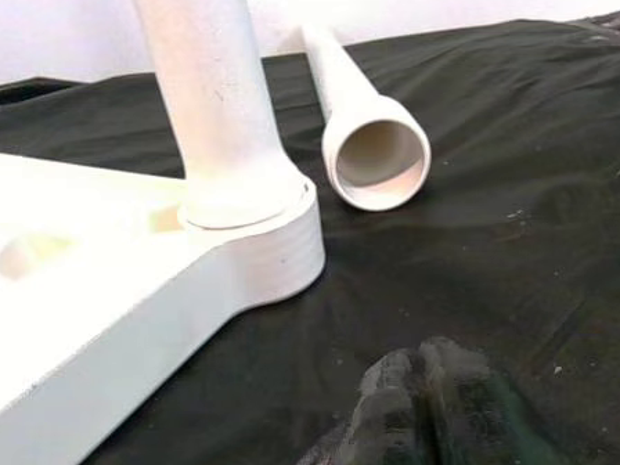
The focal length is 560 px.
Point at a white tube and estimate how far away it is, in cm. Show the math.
Pixel: (242, 179)
Opposite edges: (166, 107), (264, 83)
Apparent span = sqrt((264 - 166)**2 + (107 - 83)**2) = 101 px
Physical span ~ 3.3 cm
Depth = focal length * physical span / apparent span = 560 * 3.3 / 101 = 18.3 cm
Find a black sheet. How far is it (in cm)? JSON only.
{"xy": [608, 231], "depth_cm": 23.6}
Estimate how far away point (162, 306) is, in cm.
17.9
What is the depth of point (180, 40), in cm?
16.9
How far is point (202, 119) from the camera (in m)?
0.184
